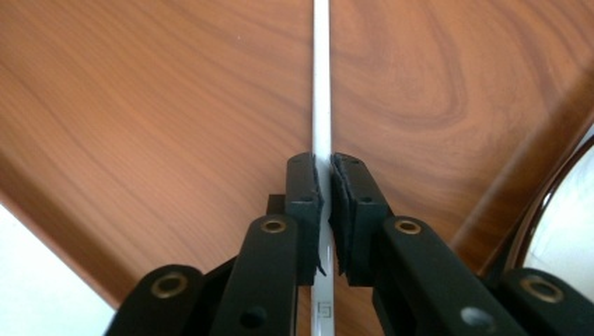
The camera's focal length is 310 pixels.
camera to point 146,72 distance pls
a) 119 mm b) 56 mm c) 255 mm
Answer: a
Find out if the chopstick seen at 322,84 is farther than 160 mm from the camera
a) No b) Yes
Answer: a
Is point 278,170 more than 60 mm from where the picture was taken?
a) No b) Yes
Answer: b
How far is point 49,172 from me, looking through this camera?
a) 113 mm b) 213 mm
Answer: a
